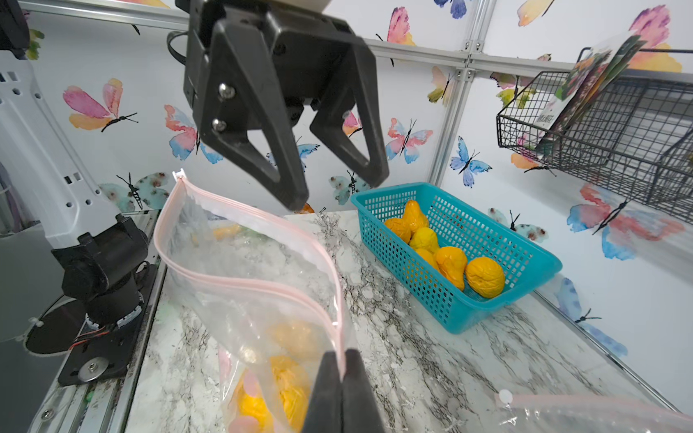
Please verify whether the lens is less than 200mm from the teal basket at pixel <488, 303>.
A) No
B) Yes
A) No
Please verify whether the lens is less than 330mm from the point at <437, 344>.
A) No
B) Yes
A) No
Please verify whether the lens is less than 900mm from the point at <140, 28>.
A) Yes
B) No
A) Yes
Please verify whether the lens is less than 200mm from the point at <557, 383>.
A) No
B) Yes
A) No
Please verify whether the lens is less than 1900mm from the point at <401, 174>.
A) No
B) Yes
B) Yes
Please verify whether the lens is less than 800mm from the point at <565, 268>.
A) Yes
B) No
A) Yes
